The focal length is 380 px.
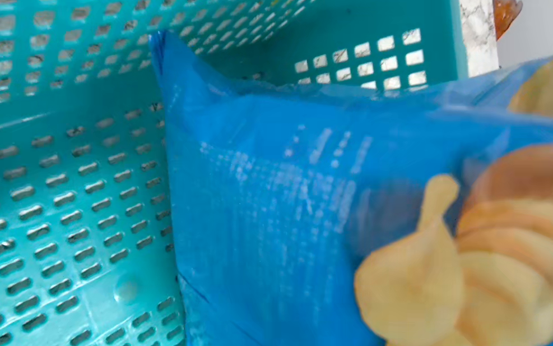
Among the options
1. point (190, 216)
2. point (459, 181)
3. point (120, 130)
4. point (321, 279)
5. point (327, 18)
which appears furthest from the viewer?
point (327, 18)

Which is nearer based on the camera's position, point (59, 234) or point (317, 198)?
point (317, 198)

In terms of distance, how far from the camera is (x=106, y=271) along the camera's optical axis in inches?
7.17

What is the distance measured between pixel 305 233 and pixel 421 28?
0.413 feet

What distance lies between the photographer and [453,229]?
96mm

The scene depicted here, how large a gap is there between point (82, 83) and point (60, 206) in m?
0.055

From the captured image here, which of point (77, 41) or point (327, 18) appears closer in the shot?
point (77, 41)

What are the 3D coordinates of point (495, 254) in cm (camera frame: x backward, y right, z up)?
(-9.1, 4.8, -1.7)

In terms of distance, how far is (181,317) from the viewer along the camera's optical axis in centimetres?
21.4

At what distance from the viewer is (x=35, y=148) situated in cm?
15.8

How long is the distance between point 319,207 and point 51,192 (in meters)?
0.126

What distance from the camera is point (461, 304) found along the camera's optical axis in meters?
0.096

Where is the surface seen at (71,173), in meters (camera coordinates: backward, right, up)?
(-0.169, -0.098, 0.000)

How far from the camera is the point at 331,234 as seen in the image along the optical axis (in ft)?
0.374

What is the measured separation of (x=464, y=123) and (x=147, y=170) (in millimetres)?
151

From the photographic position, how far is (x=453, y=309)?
0.318 ft

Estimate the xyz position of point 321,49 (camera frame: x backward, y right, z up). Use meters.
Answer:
(-0.217, 0.024, 0.064)

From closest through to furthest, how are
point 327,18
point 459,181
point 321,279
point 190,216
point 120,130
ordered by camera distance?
1. point 459,181
2. point 321,279
3. point 190,216
4. point 120,130
5. point 327,18

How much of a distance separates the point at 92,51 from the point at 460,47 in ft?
0.563

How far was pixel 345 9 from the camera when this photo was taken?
202 millimetres

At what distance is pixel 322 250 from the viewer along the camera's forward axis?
0.117 meters

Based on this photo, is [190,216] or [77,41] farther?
[190,216]

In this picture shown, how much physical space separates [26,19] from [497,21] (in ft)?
2.072
